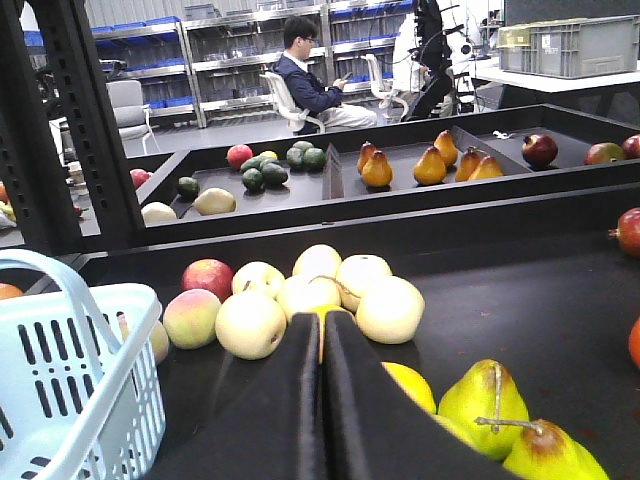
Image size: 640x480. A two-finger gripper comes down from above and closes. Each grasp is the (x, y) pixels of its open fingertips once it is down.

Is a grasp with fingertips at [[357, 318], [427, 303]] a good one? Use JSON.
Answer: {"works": true}

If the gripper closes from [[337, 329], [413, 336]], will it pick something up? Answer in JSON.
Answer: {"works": false, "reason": "misses"}

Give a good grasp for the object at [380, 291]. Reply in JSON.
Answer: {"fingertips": [[354, 312], [429, 307]]}

